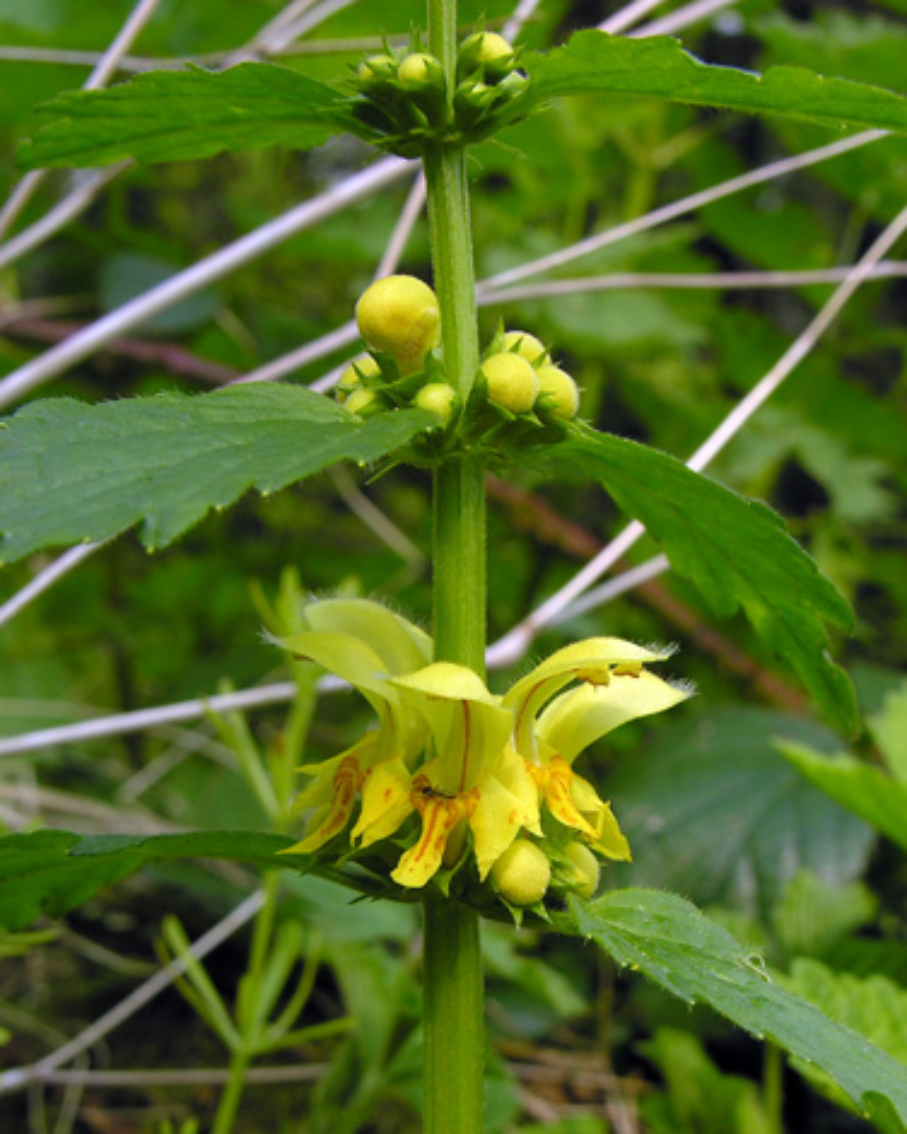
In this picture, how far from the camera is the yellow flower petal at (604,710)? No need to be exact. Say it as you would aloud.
One hundred ninety-two millimetres

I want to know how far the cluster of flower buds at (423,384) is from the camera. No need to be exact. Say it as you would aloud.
One hundred seventy-six millimetres

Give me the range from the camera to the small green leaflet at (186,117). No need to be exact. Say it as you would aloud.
One hundred eighty-eight millimetres

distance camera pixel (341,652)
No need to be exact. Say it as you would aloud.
One hundred eighty-six millimetres

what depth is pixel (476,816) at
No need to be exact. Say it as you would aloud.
One hundred seventy-four millimetres

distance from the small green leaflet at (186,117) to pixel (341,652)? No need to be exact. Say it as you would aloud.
Fifty-eight millimetres

